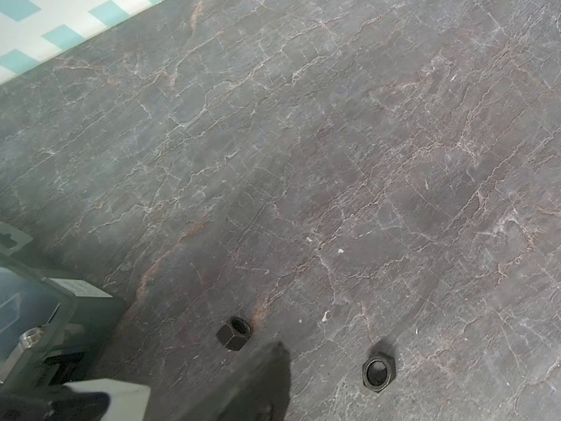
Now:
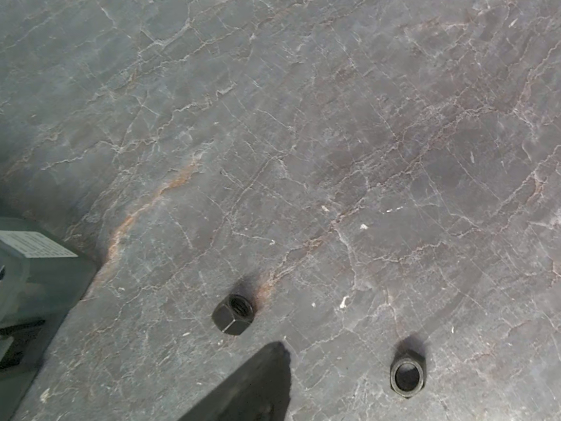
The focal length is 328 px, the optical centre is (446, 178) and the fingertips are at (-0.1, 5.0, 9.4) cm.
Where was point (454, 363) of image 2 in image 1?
[419, 360]
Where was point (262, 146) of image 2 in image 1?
[260, 195]
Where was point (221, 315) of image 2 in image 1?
[223, 332]
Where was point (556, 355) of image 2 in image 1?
[507, 345]
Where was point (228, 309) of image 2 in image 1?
[229, 327]
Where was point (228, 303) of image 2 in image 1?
[229, 322]
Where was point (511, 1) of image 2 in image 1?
[451, 62]
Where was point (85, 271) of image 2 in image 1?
[117, 311]
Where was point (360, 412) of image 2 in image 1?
[340, 413]
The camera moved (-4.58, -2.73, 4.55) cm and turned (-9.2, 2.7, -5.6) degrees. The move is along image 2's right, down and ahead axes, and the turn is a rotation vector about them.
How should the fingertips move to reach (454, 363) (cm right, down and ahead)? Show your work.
In image 1: (419, 360)
Lens distortion: small
Without the rotation = (419, 360) rotated by (9.2, -2.7, 5.6) degrees = (392, 293)
Disparity in y = 293 - 363 = -70 px
Pixels from centre = 293 - 178 = 115 px
Depth = (focal length × move down - pixels from centre × move ahead) / disparity = (328 × (-2.73) - 115 × 4.55) / (-70) = (-895.44 - 523.25) / (-70) = -1418.69 / (-70) = 20.3 cm
Right of the camera ≈ 0.5 cm
Down from the camera ≈ 10.7 cm
From the fingertips = (right, down, depth) - fingertips = (0.5, 10.7, 20.3) - (-0.1, 5.0, 9.4) = (0.6, 5.7, 10.9) cm
Between the fingers? no
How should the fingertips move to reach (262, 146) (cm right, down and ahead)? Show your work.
In image 1: (260, 195)
Lens distortion: small, but non-square pixels can throw off triangulation
Depth by eye ≈ 23.5 cm
Right of the camera = (x - centre x) × depth / focal length = (262 - 446) × 23.5 / 328 = -13.2 cm
Down from the camera = (y - centre y) × depth / focal length = (146 - 178) × 23.5 / 328 = -2.3 cm
From the fingertips = (right, down, depth) - fingertips = (-13.2, -2.3, 23.5) - (-0.1, 5.0, 9.4) = (-13.1, -7.3, 14.1) cm
Between the fingers? no
